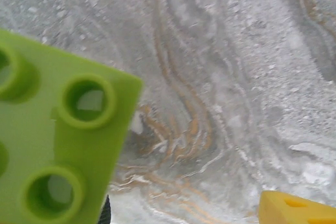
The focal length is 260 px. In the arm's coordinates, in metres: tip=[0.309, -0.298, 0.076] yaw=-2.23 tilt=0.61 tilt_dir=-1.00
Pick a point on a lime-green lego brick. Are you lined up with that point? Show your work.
Lime-green lego brick: at (41, 129)
Going straight down, the gripper lands at: (159, 180)
Error right in the image: about -0.037 m
Error up in the image: about 0.025 m
Image right, in the arm's axes = (cos(yaw), sin(yaw)) = (cos(-2.23), sin(-2.23)) = (-0.612, -0.790)
Image up, in the arm's axes = (-sin(yaw), cos(yaw)) = (0.790, -0.612)
Move = error right * image right + error up * image up = -0.037 * (-0.612, -0.790) + 0.025 * (0.790, -0.612) = (0.042, 0.014) m
Goal = tip + move = (0.309, -0.298) + (0.042, 0.014) = (0.351, -0.284) m
Distance to move = sqrt(0.042^2 + 0.014^2) = 0.044 m
Lined up (within 0.02 m)? 0.044 >= 0.02, so no
